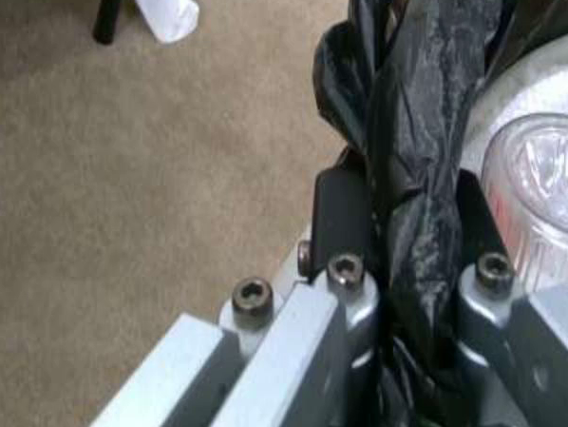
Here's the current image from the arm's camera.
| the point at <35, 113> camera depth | 592 millimetres |
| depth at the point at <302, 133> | 790 millimetres |
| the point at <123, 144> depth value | 629 millimetres |
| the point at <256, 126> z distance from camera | 749 millimetres |
